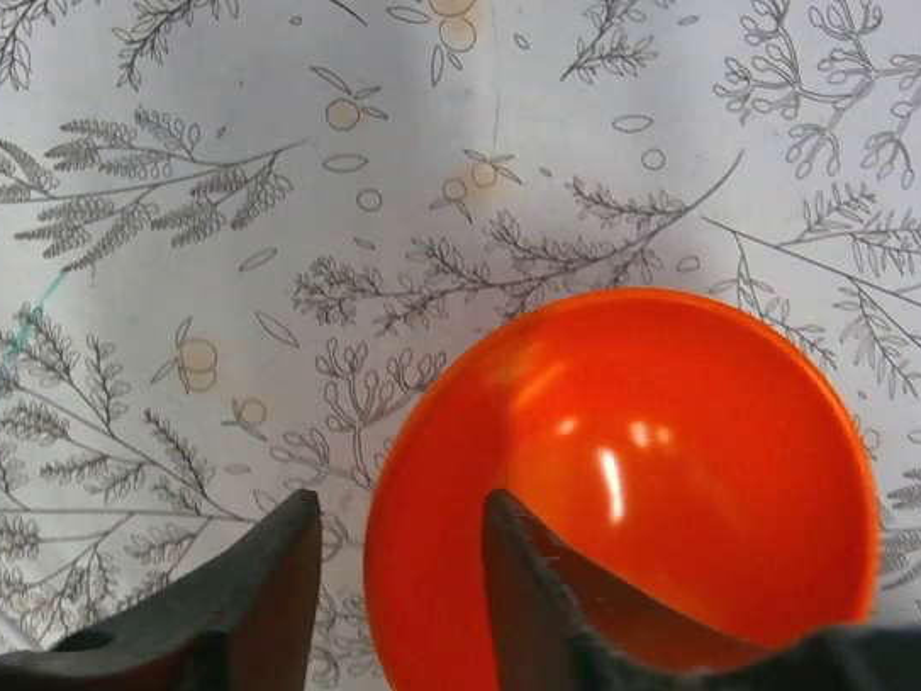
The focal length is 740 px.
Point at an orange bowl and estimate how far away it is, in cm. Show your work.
Pixel: (633, 406)
Opposite edges: (372, 624), (837, 397)
Size in pixels = √((837 − 372)² + (624 − 397)²) = 517 px
True size ≈ 11.0 cm
Distance = focal length × true size ÷ size in pixels = 740 × 11.0 ÷ 517 = 15.7 cm
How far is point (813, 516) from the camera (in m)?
0.17
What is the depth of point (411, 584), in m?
0.16
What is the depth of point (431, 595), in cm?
16.1
